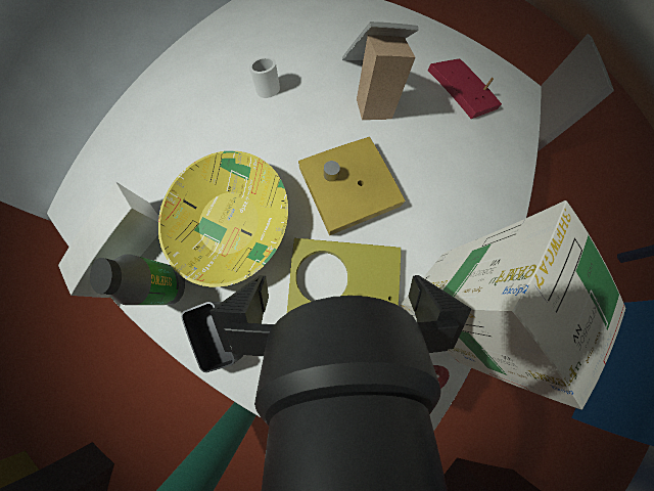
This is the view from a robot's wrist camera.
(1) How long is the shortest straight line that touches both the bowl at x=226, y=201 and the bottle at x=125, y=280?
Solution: 8 millimetres.
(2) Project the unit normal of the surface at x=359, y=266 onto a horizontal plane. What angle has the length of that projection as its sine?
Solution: 0 degrees.
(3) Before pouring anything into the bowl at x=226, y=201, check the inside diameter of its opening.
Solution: 142 millimetres.
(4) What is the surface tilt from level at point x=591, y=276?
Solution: 0 degrees.
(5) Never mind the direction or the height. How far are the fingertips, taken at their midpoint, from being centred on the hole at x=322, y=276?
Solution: 17 millimetres.
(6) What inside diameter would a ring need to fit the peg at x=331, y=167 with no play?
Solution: 17 millimetres.
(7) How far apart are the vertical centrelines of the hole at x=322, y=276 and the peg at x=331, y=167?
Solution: 111 millimetres.
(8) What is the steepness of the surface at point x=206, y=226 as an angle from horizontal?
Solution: 0 degrees.
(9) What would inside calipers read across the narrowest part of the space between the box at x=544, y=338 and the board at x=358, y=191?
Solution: 74 millimetres.
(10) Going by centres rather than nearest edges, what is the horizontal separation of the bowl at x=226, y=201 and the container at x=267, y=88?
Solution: 204 millimetres.
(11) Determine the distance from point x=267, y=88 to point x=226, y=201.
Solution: 164 millimetres.
